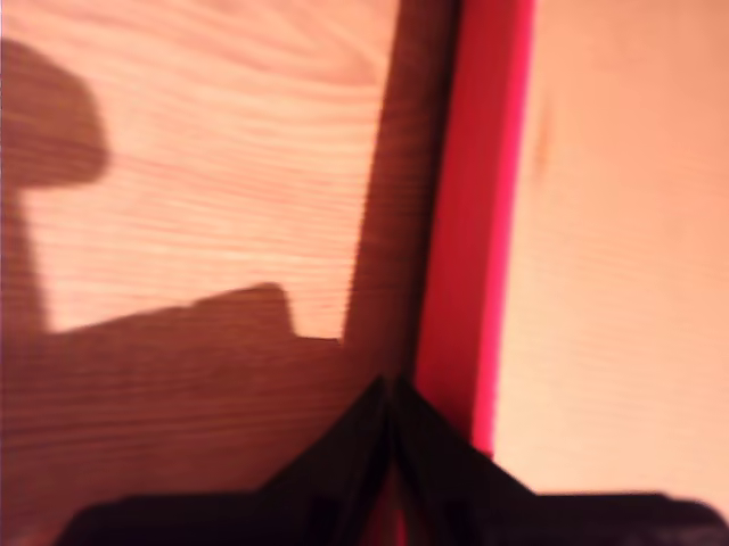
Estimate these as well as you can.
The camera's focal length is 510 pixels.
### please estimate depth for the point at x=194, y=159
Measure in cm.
13.6

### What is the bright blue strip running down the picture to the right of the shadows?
The strip running down there is red or pinkish-red, not blue.

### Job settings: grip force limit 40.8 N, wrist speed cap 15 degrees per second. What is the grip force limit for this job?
40.8 N

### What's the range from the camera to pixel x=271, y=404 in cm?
14.3

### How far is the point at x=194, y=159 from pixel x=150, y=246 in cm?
2.6

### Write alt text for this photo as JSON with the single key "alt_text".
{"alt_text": "Close-up from a gripper camera of a wood-grain surface with dark shadows, a red strip and a pale surface on the right."}

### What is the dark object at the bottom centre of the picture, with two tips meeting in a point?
The gripper's jaws

